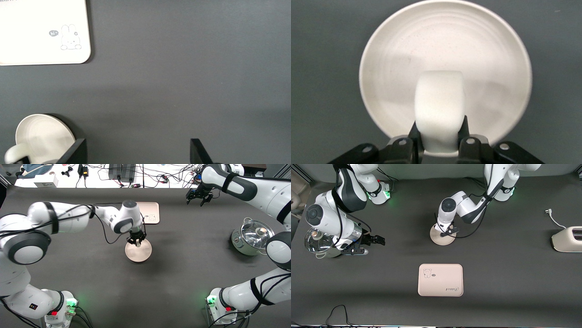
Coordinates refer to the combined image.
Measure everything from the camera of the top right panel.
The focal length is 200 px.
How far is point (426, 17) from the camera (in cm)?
22.9
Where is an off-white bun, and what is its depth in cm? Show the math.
Position in the image: (439, 107)
Edge pixels: (439, 71), (439, 154)
Size in pixels = 154 − 71 = 83 px
Real size ≈ 5.8 cm
Depth = focal length × real size ÷ size in pixels = 200 × 5.8 ÷ 83 = 14.0 cm
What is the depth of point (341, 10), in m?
0.235
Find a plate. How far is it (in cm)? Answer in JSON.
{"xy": [494, 53], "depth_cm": 24.3}
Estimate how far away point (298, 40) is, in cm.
24.6
